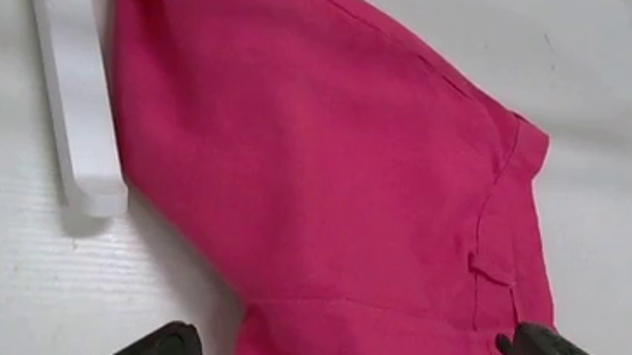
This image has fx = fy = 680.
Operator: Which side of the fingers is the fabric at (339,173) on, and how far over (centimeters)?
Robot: Left by 2.1 centimeters
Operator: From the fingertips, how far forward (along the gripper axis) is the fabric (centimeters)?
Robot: About 25.0 centimeters
